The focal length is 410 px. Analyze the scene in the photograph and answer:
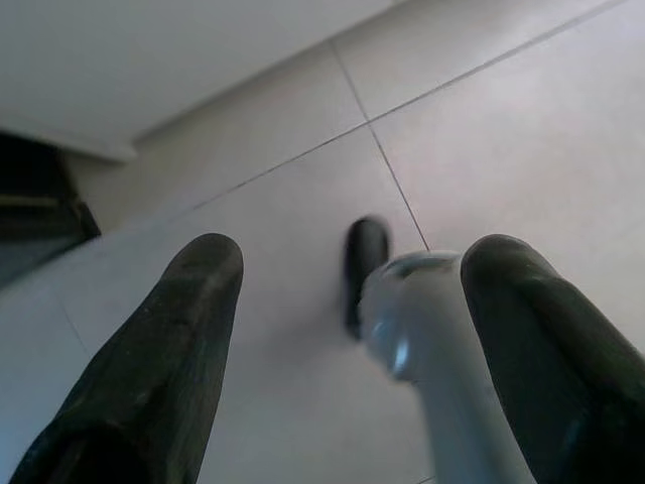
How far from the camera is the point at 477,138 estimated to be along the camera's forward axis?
2.074ft

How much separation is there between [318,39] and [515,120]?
32.3 centimetres

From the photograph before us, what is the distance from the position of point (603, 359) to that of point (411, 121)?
0.610 metres

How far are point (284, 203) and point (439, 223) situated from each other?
0.243m

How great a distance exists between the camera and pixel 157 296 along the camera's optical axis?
0.072 metres

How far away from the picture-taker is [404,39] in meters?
0.620

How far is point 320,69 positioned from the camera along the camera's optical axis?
0.623 m

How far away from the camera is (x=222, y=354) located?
0.084m

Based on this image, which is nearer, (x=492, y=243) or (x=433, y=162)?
(x=492, y=243)

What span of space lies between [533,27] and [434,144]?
0.764 ft

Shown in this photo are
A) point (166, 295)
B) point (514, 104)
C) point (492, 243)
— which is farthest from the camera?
point (514, 104)

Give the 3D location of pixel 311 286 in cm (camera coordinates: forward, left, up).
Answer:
(64.8, 2.2, -7.2)

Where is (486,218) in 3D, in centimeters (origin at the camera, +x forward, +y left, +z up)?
(64.1, -25.0, 3.6)

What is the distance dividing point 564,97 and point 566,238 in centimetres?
21.9

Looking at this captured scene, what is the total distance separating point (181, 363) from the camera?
0.199ft

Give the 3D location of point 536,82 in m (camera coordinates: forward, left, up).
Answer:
(0.629, -0.324, 0.245)

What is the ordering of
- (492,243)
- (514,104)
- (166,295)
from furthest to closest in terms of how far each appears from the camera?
(514,104)
(492,243)
(166,295)

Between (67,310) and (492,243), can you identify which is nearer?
(492,243)

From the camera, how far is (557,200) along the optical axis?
64.1 cm

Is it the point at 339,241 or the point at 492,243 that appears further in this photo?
the point at 339,241

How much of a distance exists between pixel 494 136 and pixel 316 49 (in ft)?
0.992

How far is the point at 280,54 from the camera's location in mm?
557

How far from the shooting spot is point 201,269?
8.3 cm
